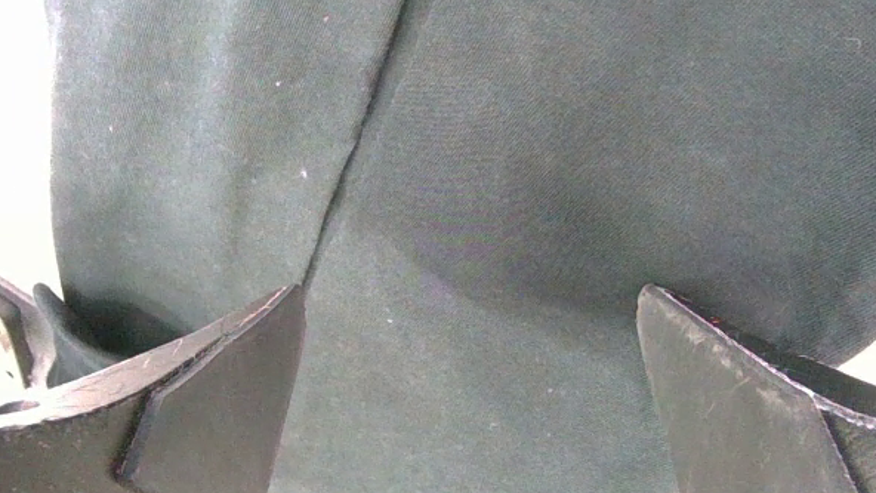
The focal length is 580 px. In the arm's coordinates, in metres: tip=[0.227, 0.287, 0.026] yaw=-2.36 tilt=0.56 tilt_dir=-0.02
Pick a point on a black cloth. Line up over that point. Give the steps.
Black cloth: at (486, 102)
Going straight down, the gripper lands at: (489, 277)
Gap right in the image ≈ -0.001 m
Gap up in the image ≈ 0.049 m
Image right, in the arm's axes = (cos(yaw), sin(yaw)) = (cos(-2.36), sin(-2.36)) = (-0.710, -0.704)
Image up, in the arm's axes = (-sin(yaw), cos(yaw)) = (0.704, -0.710)
Move = gap right × image right + gap up × image up = -0.001 × (-0.710, -0.704) + 0.049 × (0.704, -0.710) = (0.035, -0.034) m
New position = tip + move = (0.227, 0.287) + (0.035, -0.034) = (0.262, 0.253) m
Length of the move = √(0.035² + (-0.034)²) = 0.049 m
Lined up before moving (within 0.02 m)? 0.049 ≥ 0.02, so no
